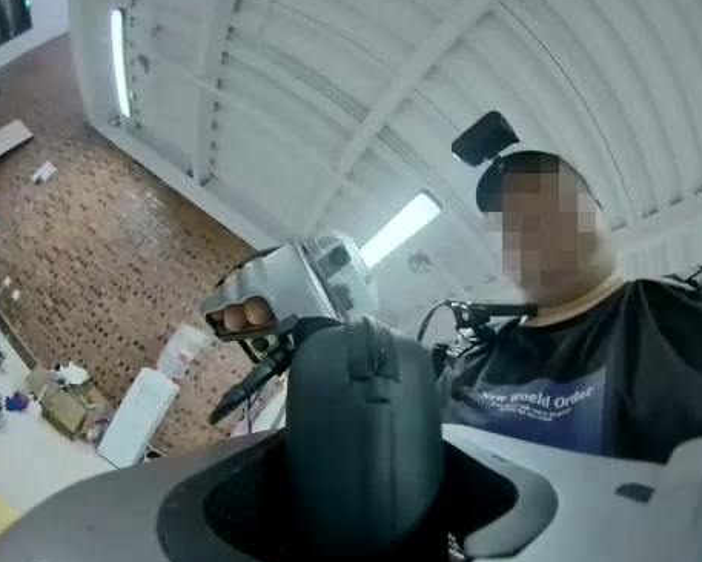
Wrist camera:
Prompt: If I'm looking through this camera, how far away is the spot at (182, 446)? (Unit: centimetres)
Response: 148 cm

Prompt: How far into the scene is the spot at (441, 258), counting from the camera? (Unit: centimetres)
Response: 223 cm

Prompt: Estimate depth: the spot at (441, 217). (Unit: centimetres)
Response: 192 cm

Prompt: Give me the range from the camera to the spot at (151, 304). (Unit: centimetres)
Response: 186 cm

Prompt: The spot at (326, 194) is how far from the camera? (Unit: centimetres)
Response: 203 cm

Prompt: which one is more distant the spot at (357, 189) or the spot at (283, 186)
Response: the spot at (283, 186)

